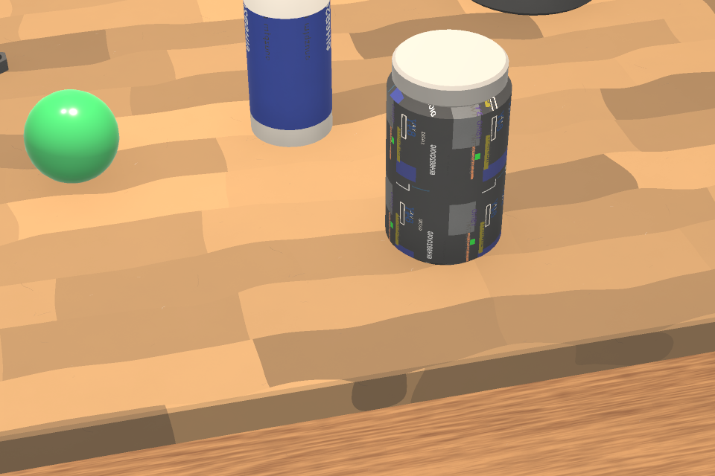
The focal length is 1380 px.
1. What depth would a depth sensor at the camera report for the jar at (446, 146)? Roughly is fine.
roughly 84cm
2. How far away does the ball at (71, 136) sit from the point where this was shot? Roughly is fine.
roughly 94cm
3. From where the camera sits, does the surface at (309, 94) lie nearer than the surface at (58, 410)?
no
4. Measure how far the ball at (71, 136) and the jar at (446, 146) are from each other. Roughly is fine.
roughly 27cm
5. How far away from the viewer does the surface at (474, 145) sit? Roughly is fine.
roughly 85cm
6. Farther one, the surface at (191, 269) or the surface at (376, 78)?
the surface at (376, 78)
